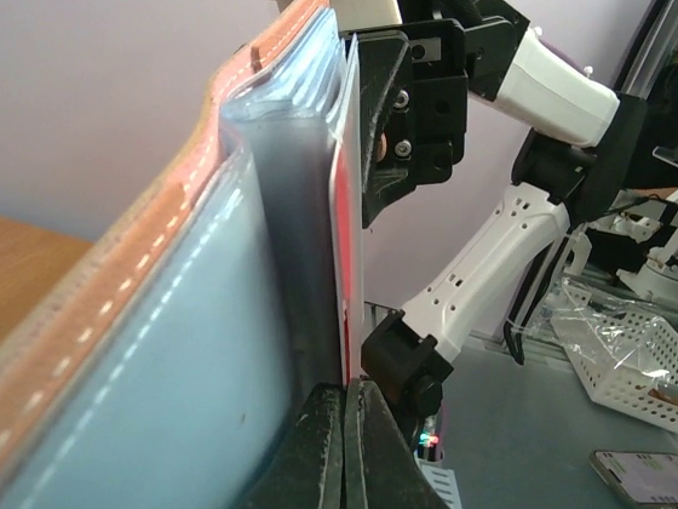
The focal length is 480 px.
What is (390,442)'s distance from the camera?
0.228 ft

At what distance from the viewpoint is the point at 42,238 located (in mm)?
724

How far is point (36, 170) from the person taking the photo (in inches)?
29.38

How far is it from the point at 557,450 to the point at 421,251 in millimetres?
344

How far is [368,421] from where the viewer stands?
0.251 feet

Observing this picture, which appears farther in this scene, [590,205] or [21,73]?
[21,73]

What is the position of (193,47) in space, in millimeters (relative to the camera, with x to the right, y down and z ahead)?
(-210, -297, 671)

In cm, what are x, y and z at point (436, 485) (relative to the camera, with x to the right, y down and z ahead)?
(10.4, 24.5, 50.8)

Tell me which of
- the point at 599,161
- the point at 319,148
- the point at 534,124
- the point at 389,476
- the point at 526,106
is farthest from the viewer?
the point at 599,161

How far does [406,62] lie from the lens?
17.7cm

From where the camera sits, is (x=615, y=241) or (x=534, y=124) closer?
(x=534, y=124)

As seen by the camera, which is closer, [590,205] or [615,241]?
[590,205]

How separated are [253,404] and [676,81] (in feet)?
2.028

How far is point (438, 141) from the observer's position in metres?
0.211

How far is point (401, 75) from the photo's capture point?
6.84 inches

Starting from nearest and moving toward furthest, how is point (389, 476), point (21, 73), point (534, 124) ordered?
point (389, 476) < point (534, 124) < point (21, 73)

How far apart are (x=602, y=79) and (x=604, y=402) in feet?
1.582

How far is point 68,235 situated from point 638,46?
90.9 cm

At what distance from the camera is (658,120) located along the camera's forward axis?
0.573 m

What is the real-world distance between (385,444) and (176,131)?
72.7 centimetres

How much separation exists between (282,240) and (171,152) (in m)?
0.701

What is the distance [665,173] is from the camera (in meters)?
0.652

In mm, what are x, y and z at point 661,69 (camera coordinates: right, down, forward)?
(436, -249, 624)
